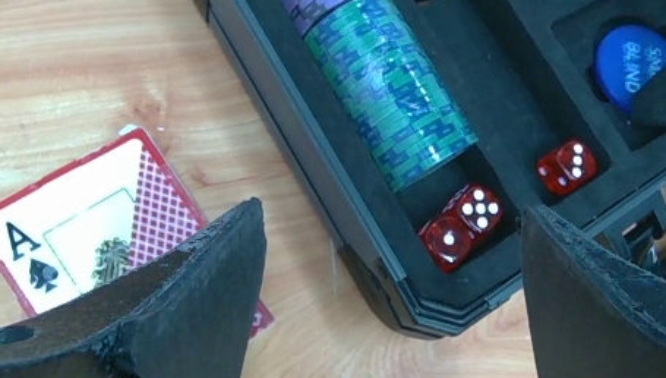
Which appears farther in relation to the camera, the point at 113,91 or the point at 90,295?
the point at 113,91

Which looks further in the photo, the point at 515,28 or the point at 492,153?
the point at 515,28

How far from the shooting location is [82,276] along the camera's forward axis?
0.230 metres

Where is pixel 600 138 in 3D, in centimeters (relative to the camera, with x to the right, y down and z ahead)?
(11.2, -2.1, 25.4)

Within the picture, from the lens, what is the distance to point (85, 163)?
0.241 metres

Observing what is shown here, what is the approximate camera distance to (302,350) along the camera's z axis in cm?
25.9

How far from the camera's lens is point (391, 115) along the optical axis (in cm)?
22.2

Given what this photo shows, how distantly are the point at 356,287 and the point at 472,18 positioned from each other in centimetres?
12.9

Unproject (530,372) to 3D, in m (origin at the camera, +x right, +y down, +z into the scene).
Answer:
(0.087, 0.080, 0.275)

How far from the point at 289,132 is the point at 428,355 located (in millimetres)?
110

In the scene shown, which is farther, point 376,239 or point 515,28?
point 515,28

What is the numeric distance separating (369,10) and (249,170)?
8.8 centimetres

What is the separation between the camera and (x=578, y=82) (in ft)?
0.854

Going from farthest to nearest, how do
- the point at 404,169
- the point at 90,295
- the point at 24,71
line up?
the point at 24,71 → the point at 404,169 → the point at 90,295

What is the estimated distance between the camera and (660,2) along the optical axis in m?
0.298

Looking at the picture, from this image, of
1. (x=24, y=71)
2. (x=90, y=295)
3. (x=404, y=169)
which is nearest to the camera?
(x=90, y=295)

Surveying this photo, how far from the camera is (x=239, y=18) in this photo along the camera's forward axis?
0.782 ft

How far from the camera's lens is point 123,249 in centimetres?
23.5

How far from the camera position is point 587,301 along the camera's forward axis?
0.316 feet

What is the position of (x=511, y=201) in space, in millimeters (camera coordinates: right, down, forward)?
(69, 5, 238)

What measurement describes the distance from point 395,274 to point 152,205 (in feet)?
0.306

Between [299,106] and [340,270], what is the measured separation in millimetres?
77

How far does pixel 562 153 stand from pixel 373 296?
0.098 metres
